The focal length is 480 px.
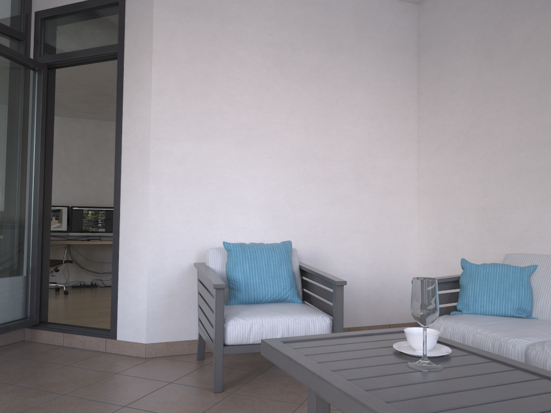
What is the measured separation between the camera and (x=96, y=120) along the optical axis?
305 inches

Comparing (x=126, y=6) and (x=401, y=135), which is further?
(x=401, y=135)

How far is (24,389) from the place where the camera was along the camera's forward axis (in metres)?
2.62

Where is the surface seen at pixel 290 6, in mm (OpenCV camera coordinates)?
(121, -1578, 3767)

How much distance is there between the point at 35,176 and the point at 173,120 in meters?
1.21

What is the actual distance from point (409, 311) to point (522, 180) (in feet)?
4.90

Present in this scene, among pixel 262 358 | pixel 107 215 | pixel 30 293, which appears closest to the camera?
pixel 262 358

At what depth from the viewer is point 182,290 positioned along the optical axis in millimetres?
3371

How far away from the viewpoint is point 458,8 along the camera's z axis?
3.78 metres

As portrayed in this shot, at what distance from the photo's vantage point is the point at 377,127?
159 inches

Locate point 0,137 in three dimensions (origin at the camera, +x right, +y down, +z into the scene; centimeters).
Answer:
(-192, -48, 334)

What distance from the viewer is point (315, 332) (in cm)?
280

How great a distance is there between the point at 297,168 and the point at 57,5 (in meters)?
2.26

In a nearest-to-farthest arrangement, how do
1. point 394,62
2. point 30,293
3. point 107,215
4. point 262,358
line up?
point 262,358 < point 30,293 < point 394,62 < point 107,215

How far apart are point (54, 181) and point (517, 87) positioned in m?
6.67

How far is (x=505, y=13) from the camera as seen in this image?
3358mm

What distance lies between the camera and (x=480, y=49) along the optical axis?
3564 mm

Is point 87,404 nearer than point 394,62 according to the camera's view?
Yes

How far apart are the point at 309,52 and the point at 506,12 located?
143cm

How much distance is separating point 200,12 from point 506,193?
2.53 metres

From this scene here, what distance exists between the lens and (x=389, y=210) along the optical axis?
13.3ft

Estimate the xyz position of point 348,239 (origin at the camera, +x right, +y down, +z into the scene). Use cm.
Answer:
(60, 27, 390)
